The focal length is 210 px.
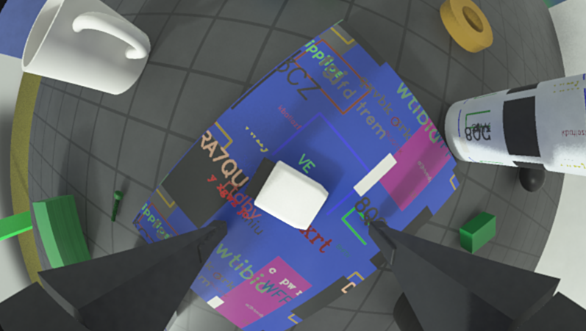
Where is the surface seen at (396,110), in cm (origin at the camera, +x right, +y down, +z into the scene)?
(6.9, -3.7, 12.4)

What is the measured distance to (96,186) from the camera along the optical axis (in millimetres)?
147

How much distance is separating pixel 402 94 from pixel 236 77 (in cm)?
11.8

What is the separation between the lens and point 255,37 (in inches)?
5.43

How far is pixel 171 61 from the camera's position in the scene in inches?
5.46

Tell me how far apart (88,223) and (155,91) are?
176mm

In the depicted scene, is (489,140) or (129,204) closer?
(489,140)

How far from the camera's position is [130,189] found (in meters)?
0.15

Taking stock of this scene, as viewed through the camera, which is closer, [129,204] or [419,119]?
[419,119]

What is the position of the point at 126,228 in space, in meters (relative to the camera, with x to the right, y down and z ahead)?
(-0.162, 0.059, 0.150)

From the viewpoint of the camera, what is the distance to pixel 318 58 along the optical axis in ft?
0.40

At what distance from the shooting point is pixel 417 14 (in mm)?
134

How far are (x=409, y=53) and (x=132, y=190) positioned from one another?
0.878 feet

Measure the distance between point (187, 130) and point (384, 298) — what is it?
22.6 centimetres

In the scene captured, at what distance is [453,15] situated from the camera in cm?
11.6

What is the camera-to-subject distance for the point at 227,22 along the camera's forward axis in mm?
136

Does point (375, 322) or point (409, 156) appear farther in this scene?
point (375, 322)
